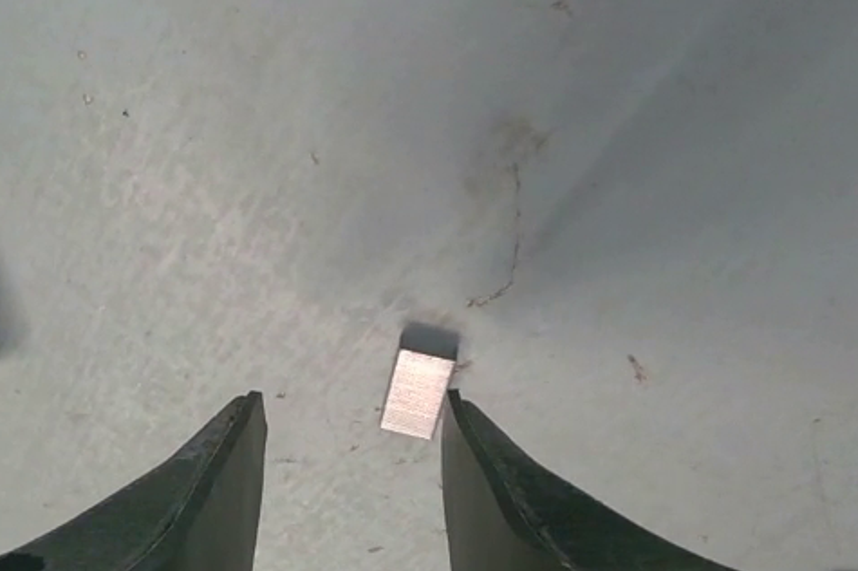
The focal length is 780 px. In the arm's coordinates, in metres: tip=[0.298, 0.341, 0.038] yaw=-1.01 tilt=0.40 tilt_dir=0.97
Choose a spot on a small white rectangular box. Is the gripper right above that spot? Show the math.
Small white rectangular box: pixel (423, 371)
Going straight down, the gripper lands at: (370, 343)
Offset right in the picture ~ 0.011 m
Offset up in the picture ~ -0.002 m
Picture right, in the arm's axes = (cos(yaw), sin(yaw)) = (cos(-1.01), sin(-1.01)) = (0.532, -0.847)
Picture up, in the arm's axes = (-sin(yaw), cos(yaw)) = (0.847, 0.532)
Move = offset right * picture right + offset up * picture up = 0.011 * (0.532, -0.847) + (-0.002) * (0.847, 0.532) = (0.004, -0.010) m
Target = tip + move = (0.298, 0.341) + (0.004, -0.010) = (0.302, 0.331) m
Length of the move = sqrt(0.004**2 + (-0.010)**2) = 0.011 m
Lined up (within 0.02 m)? 0.011 < 0.02, so yes
